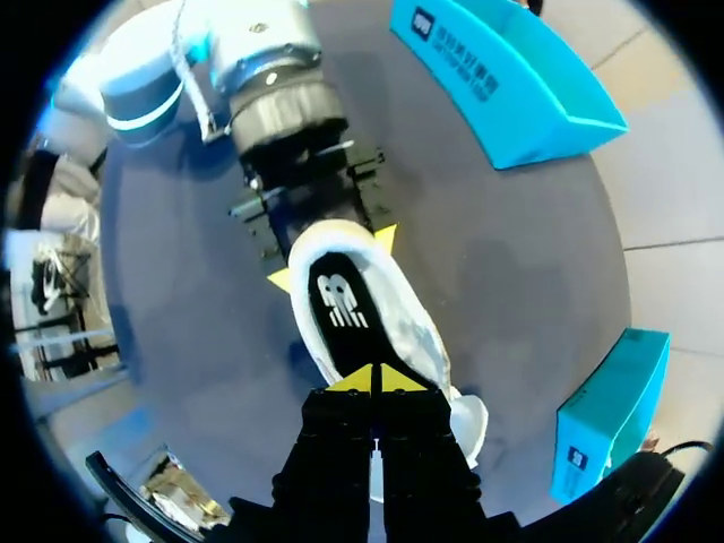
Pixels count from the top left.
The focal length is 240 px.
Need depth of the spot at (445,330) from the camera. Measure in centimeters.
about 25.6 centimetres
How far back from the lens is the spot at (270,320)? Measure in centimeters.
about 23.3 centimetres
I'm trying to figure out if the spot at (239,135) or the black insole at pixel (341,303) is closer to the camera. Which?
the spot at (239,135)
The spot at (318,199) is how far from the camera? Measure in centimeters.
about 24.2 centimetres
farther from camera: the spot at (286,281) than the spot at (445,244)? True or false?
false
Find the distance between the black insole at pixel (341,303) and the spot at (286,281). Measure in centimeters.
about 5.1 centimetres
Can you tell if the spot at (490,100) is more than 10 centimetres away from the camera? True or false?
true
